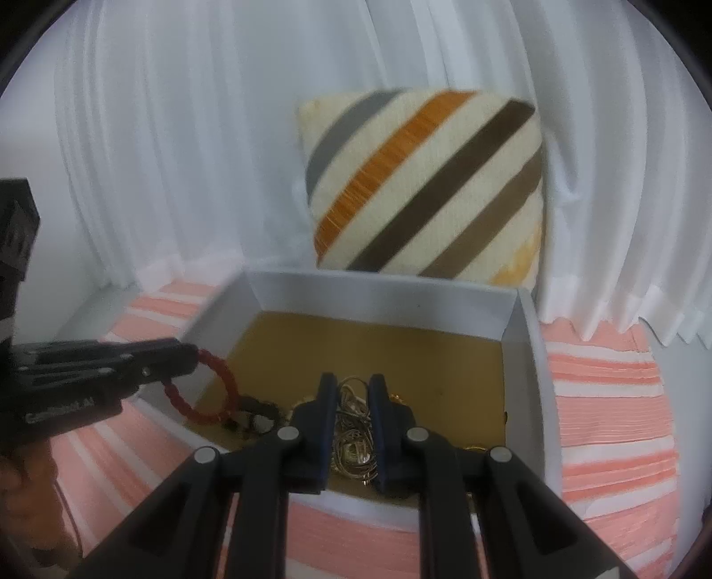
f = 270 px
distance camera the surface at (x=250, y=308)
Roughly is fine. Looks like 49 centimeters.
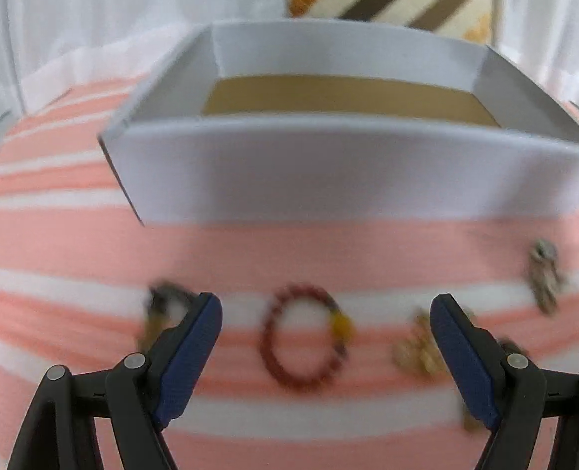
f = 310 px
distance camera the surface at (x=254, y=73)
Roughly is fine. Looks like 44 centimeters.
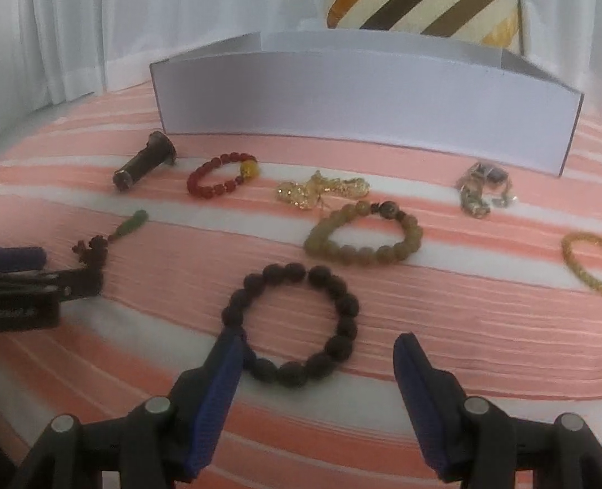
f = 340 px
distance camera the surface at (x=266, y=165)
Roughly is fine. Looks like 31 centimeters.
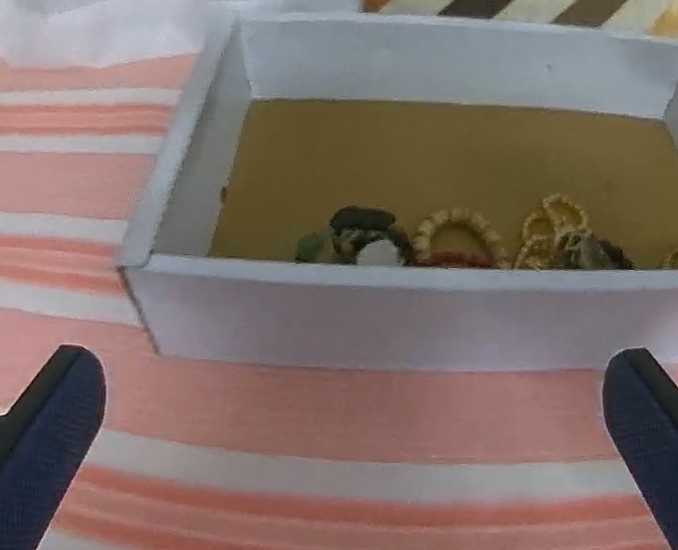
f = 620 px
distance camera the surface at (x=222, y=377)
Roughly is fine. Looks like 41 centimeters.
